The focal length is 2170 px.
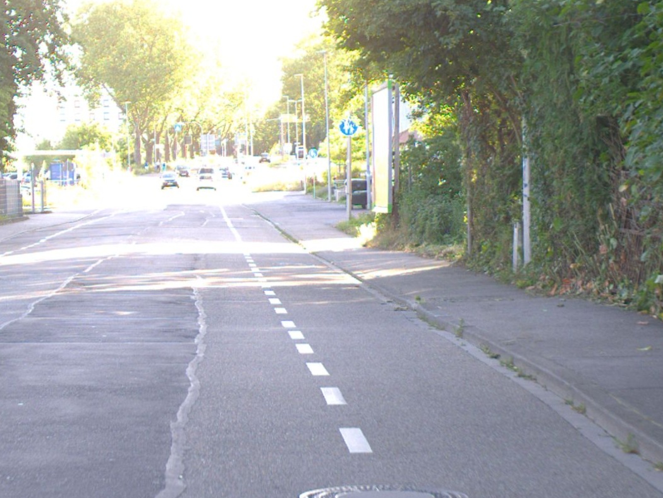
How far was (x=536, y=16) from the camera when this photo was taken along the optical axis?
79.5 feet

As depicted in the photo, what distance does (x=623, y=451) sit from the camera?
11.7 meters

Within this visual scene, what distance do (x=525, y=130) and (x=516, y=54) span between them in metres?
5.77

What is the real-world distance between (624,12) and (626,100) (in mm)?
966

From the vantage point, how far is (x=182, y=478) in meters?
10.5

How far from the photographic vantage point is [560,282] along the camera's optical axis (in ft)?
85.9

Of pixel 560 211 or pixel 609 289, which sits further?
pixel 560 211

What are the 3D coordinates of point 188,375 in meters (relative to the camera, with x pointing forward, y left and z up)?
(15.25, 1.01, -0.88)

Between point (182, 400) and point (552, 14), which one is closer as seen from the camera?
point (182, 400)

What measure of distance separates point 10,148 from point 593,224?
2079 inches

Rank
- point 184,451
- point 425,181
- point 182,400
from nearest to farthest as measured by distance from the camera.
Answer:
point 184,451 < point 182,400 < point 425,181

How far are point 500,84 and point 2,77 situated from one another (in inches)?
1879

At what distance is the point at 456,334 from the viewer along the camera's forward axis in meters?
19.8

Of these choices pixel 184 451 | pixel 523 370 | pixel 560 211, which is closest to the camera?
pixel 184 451

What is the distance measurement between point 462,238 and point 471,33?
1533 cm

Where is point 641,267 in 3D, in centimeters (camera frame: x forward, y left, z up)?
(2203, -313, -18)

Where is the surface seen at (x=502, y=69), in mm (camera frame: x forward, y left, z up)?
(27796, -2185, 2272)

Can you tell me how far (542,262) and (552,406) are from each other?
15.7 metres

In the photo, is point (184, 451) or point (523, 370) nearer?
point (184, 451)

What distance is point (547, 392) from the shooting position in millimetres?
14388

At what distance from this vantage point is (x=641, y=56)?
22053 mm

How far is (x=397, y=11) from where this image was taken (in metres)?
26.9

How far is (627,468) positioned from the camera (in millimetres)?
10915
